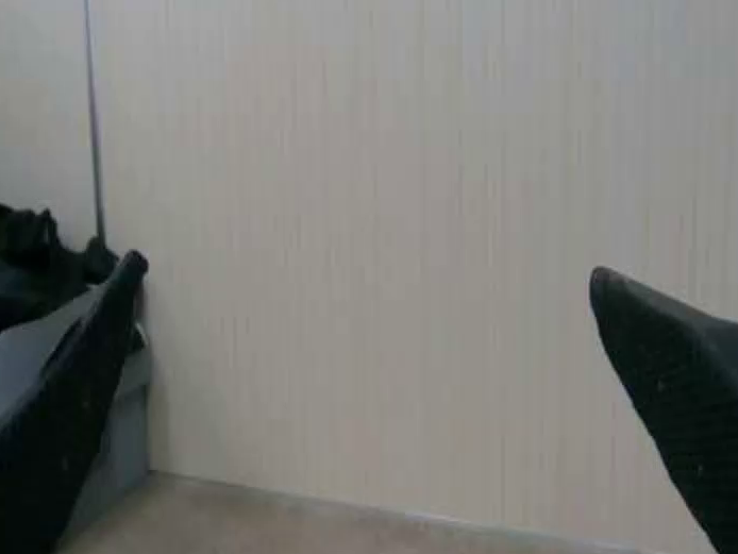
**Question:** I want to know how far the point at column 544, row 473 is from the camera. Answer in a sentence.
**Answer:** The estimated depth of the point at column 544, row 473 from the camera is 958mm.

**Question:** At what distance from the camera does the point at column 438, row 199 appear? Answer in a sentence.
**Answer:** The camera is separated from the point at column 438, row 199 by 970mm.

**Question:** does the camera sit more than 500mm from the point at column 531, row 36
**Answer:** Yes

